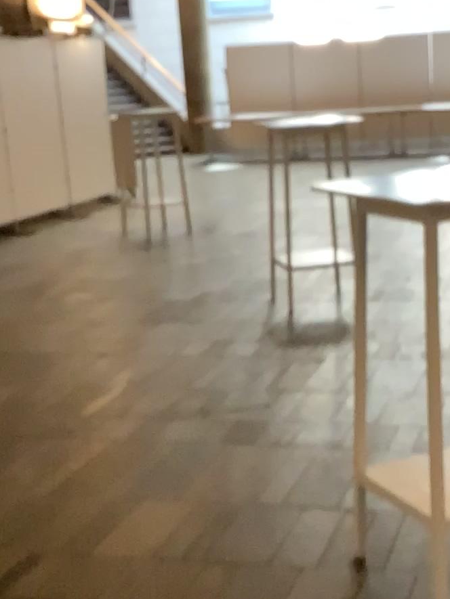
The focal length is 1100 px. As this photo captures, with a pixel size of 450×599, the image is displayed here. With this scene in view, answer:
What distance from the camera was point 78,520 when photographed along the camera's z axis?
3.89 metres

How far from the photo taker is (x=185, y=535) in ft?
12.1

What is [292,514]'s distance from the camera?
3.76m

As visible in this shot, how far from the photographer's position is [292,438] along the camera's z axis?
442 cm

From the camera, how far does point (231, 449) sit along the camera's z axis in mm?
4383
